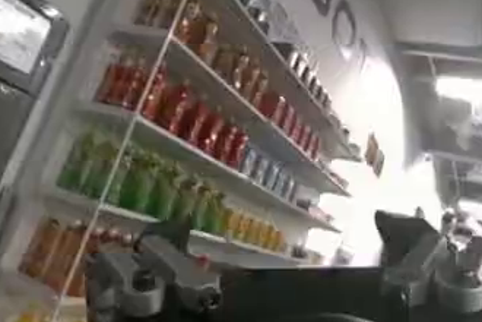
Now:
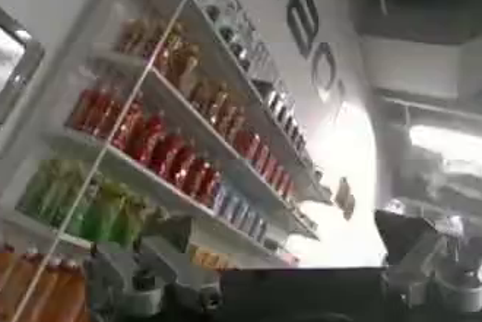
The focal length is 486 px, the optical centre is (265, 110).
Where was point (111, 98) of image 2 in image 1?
[136, 71]
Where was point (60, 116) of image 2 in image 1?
[89, 91]
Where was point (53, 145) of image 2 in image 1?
[85, 120]
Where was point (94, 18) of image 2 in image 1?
out of view
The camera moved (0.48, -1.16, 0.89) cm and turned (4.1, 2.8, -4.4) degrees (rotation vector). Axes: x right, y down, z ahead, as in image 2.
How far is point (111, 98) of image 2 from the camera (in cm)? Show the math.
In image 1: (136, 71)
Lens distortion: small
Corrected for the turn = (136, 71) rotated by (-4.1, -2.8, 4.4) degrees = (113, 95)
Shift in y = 95 − 98 = -3 px, too small to triangulate
Depth ≈ 158.8 cm
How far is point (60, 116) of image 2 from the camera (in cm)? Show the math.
In image 1: (89, 91)
Lens distortion: small
Corrected for the turn = (89, 91) rotated by (-4.1, -2.8, 4.4) degrees = (63, 111)
Shift in y = 111 − 116 = -5 px, too small to triangulate
Depth ≈ 155.3 cm
